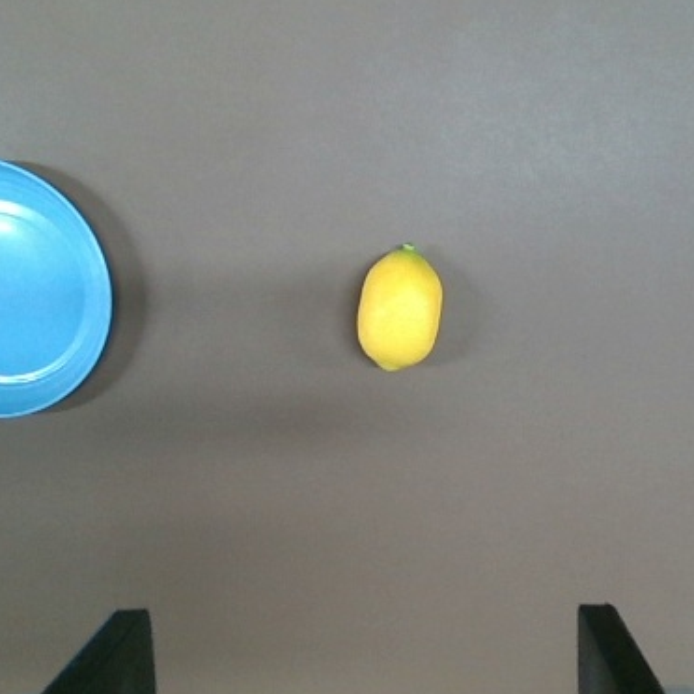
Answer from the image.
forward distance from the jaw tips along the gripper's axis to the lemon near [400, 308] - 34.8 cm
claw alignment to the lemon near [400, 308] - 0.4 cm right, then 5.1 cm up
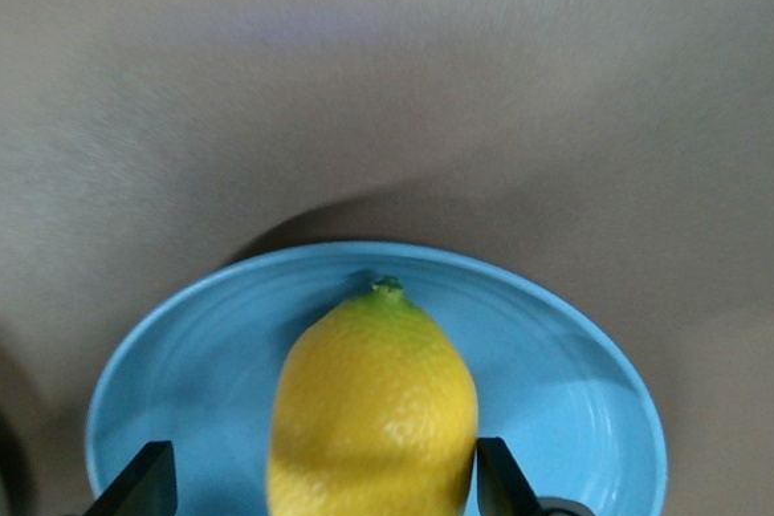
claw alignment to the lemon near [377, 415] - 1.4 cm right, then 2.5 cm up
